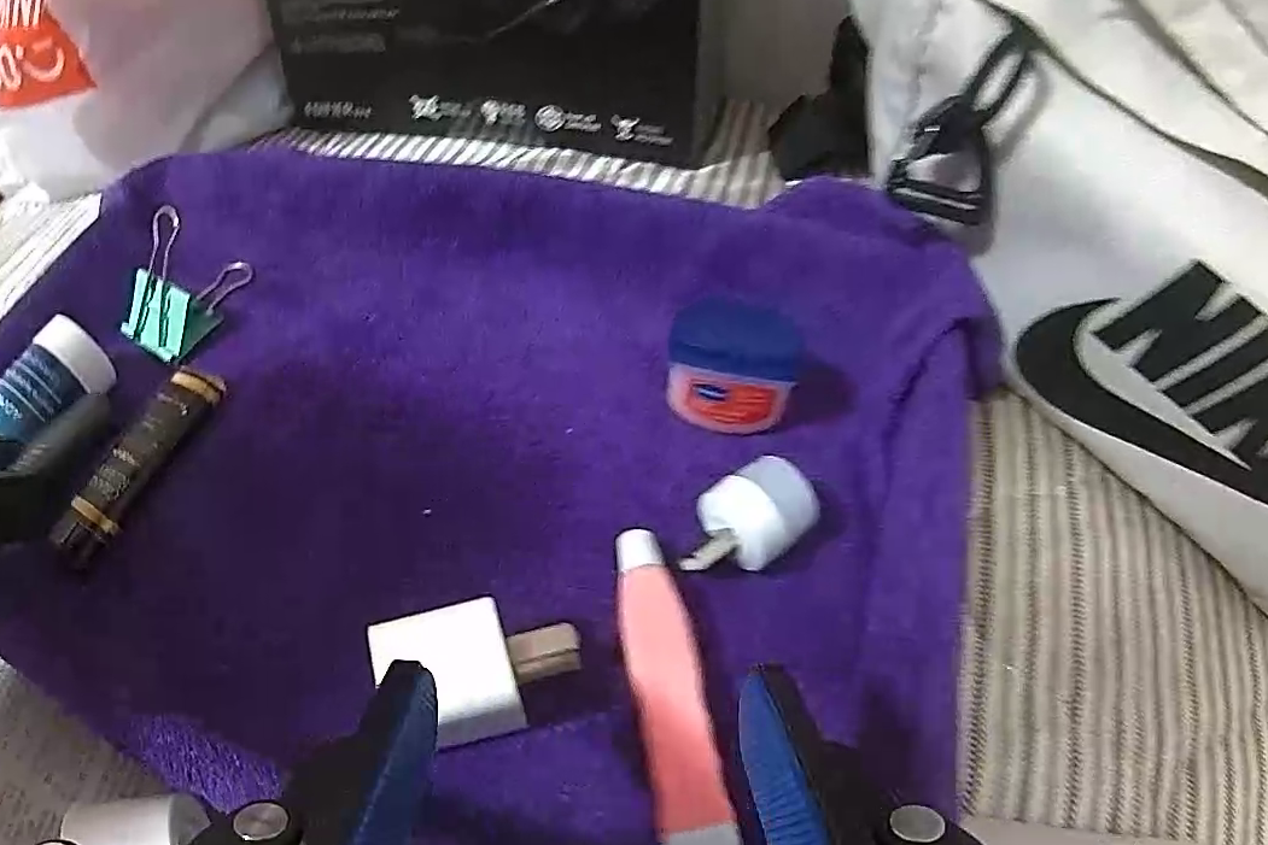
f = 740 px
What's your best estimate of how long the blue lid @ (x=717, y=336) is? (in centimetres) 3.5 centimetres.
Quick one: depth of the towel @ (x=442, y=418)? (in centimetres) 22.1 centimetres.
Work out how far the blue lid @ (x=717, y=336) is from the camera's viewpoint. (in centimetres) 19.3 centimetres.
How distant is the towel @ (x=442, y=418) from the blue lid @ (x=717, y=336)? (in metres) 0.085 metres.
